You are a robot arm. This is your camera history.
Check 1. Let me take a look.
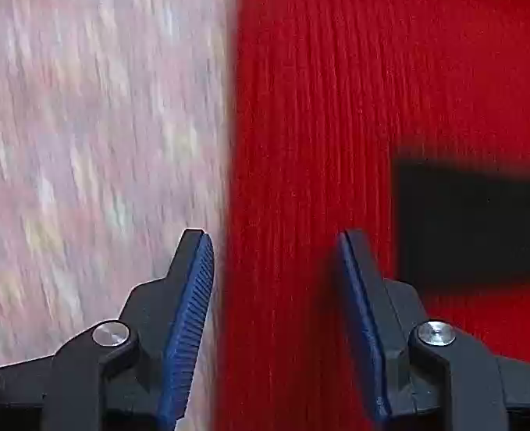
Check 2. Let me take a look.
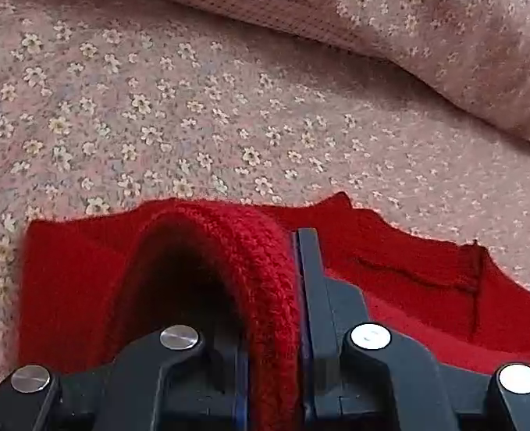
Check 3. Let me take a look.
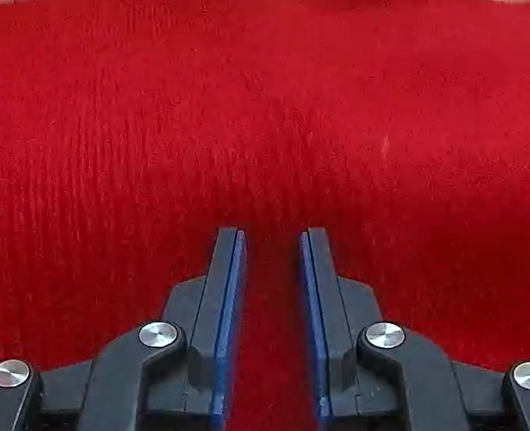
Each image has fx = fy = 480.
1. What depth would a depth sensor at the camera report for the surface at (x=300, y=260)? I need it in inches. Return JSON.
{"estimate_in": 4.6}
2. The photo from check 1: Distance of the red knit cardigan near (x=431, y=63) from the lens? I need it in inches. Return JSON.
{"estimate_in": 6.0}
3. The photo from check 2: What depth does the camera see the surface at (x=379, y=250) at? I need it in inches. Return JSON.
{"estimate_in": 11.4}
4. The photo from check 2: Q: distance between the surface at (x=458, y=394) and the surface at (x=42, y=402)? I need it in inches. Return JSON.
{"estimate_in": 2.8}
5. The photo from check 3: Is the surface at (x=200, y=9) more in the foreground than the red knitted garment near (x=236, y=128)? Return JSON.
{"estimate": false}
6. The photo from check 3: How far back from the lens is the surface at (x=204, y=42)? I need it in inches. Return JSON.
{"estimate_in": 7.1}
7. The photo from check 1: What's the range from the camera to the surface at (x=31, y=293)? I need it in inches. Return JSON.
{"estimate_in": 4.6}
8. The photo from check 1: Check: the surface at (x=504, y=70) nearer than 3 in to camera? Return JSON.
{"estimate": false}
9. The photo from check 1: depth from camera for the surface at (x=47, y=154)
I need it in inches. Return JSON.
{"estimate_in": 5.0}
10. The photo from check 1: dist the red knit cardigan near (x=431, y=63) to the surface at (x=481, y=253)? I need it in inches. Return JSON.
{"estimate_in": 2.6}
